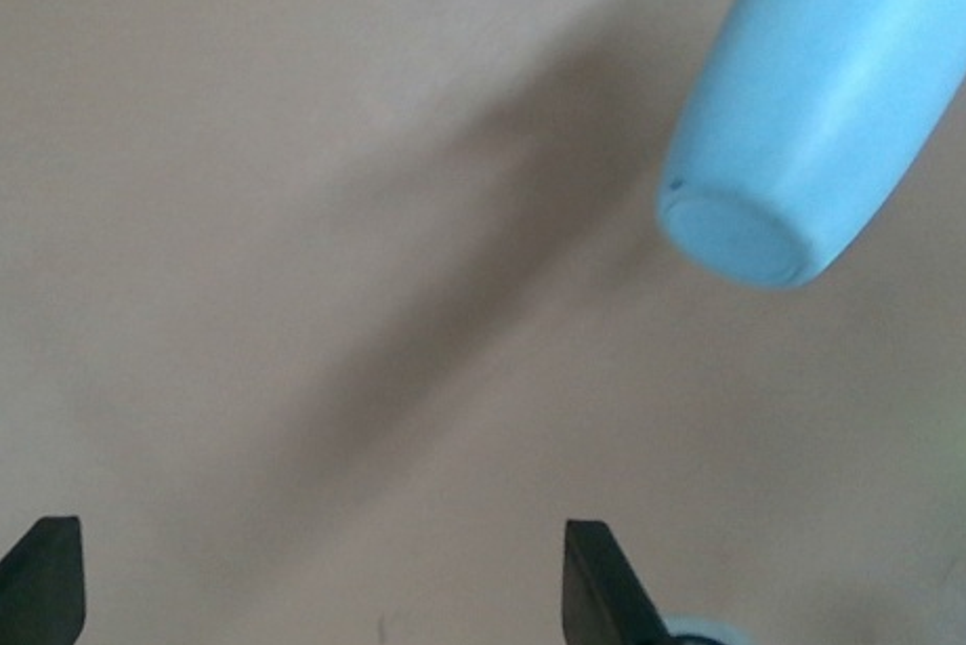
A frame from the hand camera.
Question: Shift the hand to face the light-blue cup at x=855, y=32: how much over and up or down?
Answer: 13.3 cm right and 11.7 cm up

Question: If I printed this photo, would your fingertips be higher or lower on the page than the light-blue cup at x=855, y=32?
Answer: lower

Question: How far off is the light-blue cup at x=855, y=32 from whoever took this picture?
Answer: 20.6 cm

